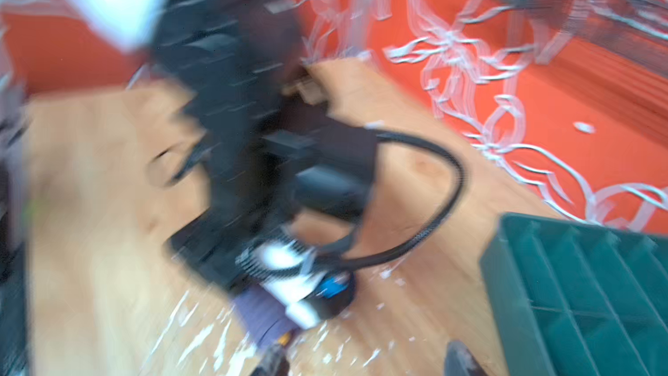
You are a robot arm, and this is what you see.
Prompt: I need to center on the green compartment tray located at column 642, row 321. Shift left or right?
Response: Right.

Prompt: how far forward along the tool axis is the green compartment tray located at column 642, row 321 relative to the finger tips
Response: Roughly 17.6 centimeters.

